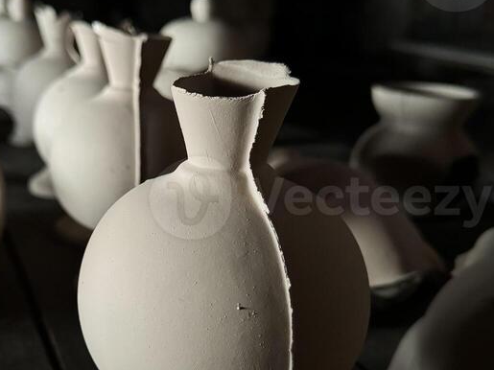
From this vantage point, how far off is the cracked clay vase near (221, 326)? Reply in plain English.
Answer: I'd say 0.367 metres.
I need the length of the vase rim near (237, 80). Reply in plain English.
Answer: It's 0.047 metres long.
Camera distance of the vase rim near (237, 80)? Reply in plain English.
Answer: The camera is 0.394 metres from the vase rim near (237, 80).
